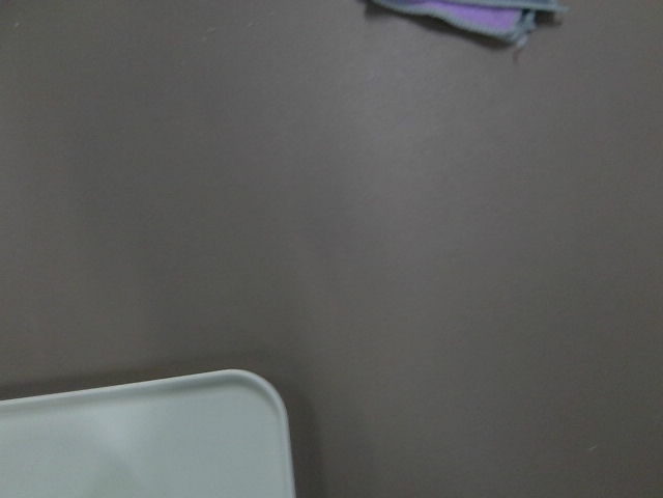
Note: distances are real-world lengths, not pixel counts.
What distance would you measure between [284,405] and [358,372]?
5.1 cm

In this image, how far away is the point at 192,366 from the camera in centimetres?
30.5

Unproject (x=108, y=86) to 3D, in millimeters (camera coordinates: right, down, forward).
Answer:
(-159, -114, 339)

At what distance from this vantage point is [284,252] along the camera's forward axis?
313mm

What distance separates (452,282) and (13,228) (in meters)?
0.297

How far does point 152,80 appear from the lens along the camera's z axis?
0.338 metres

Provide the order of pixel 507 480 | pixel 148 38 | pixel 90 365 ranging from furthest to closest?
pixel 148 38 → pixel 90 365 → pixel 507 480

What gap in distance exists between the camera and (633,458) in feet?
0.928

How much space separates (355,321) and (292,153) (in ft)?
0.392

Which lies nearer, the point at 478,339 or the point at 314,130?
the point at 478,339

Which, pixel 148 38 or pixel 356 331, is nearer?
pixel 356 331

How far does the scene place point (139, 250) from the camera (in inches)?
12.57

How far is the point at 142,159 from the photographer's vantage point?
1.079 feet

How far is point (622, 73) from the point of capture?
0.319 meters

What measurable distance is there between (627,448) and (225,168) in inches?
12.01

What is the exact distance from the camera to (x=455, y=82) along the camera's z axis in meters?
0.324

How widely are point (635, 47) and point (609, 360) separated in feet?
0.685

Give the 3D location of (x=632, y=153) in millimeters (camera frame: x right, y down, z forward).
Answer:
(195, -61, 310)

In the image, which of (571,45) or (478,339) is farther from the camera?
(571,45)

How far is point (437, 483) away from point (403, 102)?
243mm

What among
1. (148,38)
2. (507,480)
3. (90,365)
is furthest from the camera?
(148,38)

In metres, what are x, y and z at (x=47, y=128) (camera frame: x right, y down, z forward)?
(-0.201, -0.084, 0.337)

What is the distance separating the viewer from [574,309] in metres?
0.298
